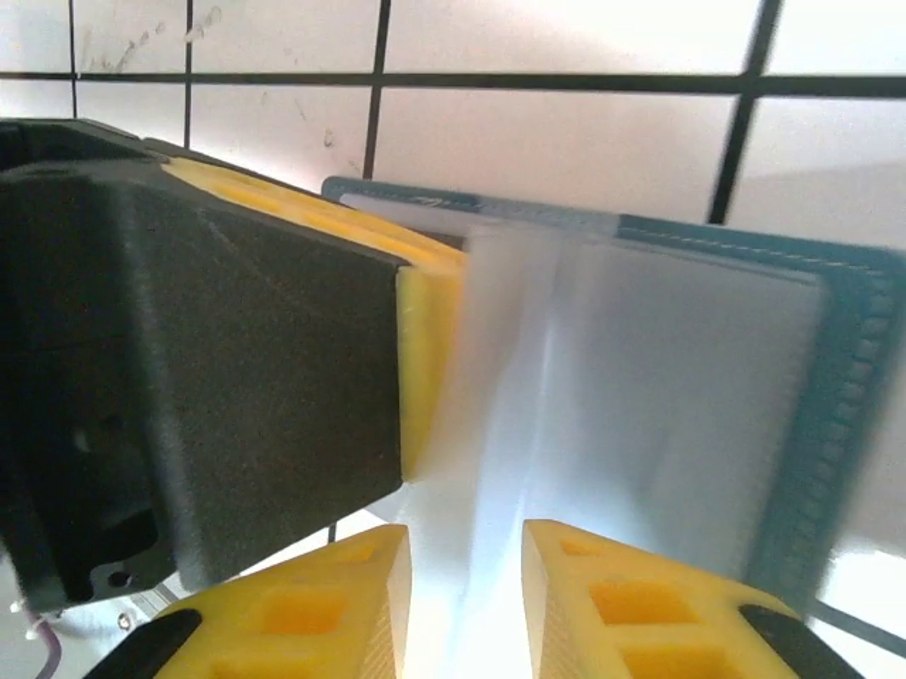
Going by the hand-eye camera, the hand must shift toward the card holder at (851, 368) up.
To bring the tool in line with the blurred pale sheet at (566, 425), nudge it right.
The left/right gap between the gripper fingers and the card holder at (851, 368) measures 7.3 cm right.
The approach depth from the fingertips to the card holder at (851, 368) is about 2.3 cm.
